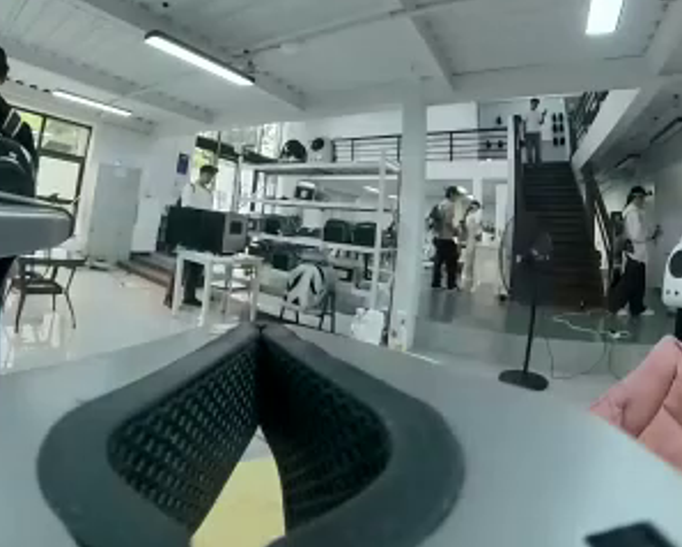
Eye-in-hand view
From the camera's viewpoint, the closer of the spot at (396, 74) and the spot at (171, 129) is the spot at (396, 74).
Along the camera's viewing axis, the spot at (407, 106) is 12.1 feet out.
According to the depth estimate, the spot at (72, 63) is 10.1 feet from the camera.
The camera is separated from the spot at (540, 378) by 9.9 feet.
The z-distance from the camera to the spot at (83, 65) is 10.6 feet.
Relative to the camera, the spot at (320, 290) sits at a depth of 10.9 feet.
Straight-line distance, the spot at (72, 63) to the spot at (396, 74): 14.0 feet.
